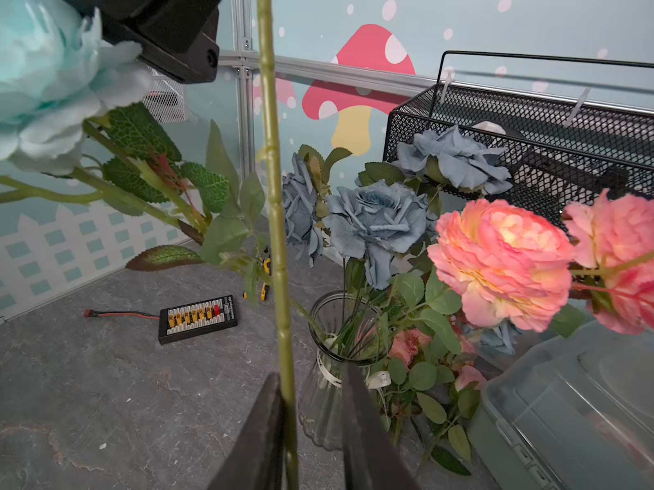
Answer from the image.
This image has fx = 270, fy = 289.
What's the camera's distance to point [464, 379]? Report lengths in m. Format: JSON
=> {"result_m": 0.503}
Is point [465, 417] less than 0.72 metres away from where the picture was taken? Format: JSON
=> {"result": true}
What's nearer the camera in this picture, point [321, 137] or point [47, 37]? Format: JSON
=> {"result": "point [47, 37]"}
